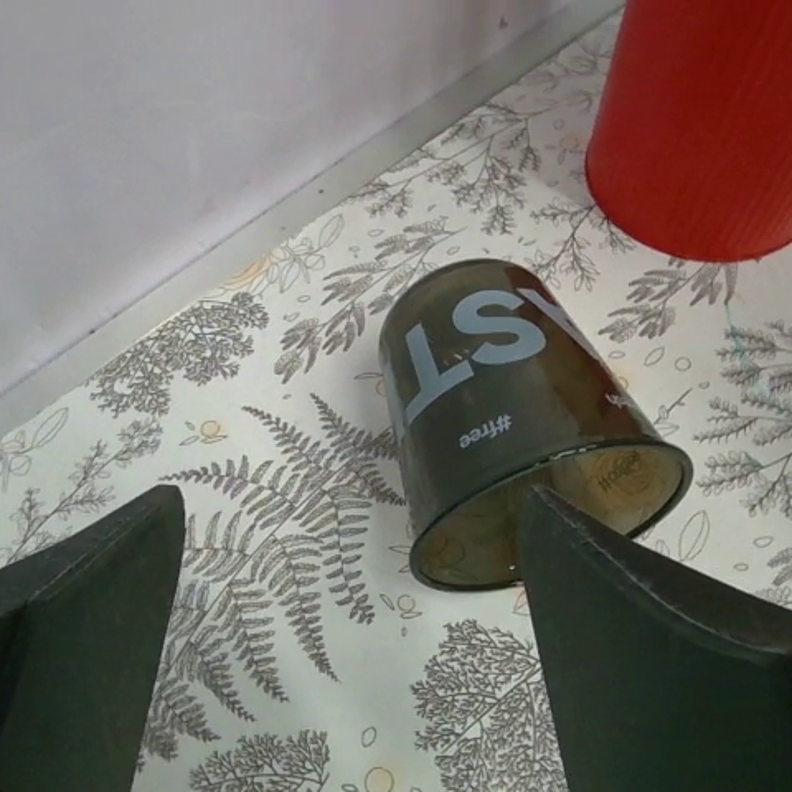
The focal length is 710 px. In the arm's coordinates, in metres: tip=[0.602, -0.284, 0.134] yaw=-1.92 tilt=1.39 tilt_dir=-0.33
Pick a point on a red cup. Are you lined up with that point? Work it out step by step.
Red cup: pixel (754, 83)
Spot straight below the gripper: (381, 618)
Offset right in the image ≈ 0.132 m
Offset up in the image ≈ 0.152 m
Image right, in the arm's axes = (cos(yaw), sin(yaw)) = (cos(-1.92), sin(-1.92)) = (-0.342, -0.940)
Image up, in the arm's axes = (-sin(yaw), cos(yaw)) = (0.940, -0.342)
Move = offset right * image right + offset up * image up = 0.132 * (-0.342, -0.940) + 0.152 * (0.940, -0.342) = (0.098, -0.176) m
Goal = tip + move = (0.602, -0.284) + (0.098, -0.176) = (0.700, -0.460) m
Distance to move = sqrt(0.098^2 + (-0.176)^2) = 0.201 m
Lined up (within 0.02 m)? 0.201 >= 0.02, so no
